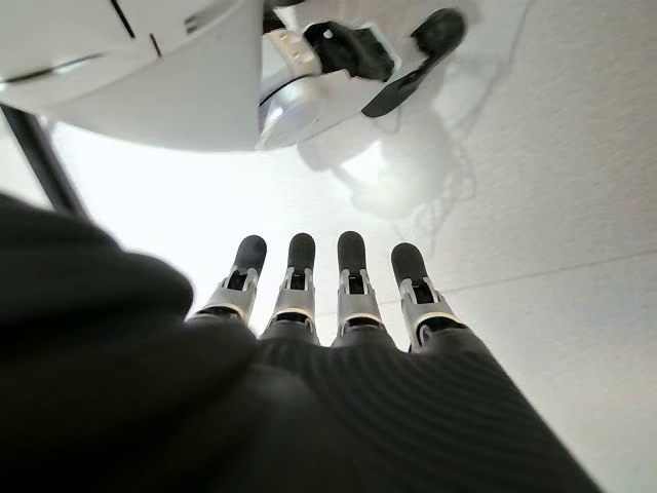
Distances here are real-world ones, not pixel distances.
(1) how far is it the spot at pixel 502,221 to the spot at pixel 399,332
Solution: ~29.9 cm.
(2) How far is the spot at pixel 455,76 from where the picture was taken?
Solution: ~48.1 cm.
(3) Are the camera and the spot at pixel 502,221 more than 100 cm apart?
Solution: No.
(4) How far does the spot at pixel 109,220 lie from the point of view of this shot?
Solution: ~70.9 cm.
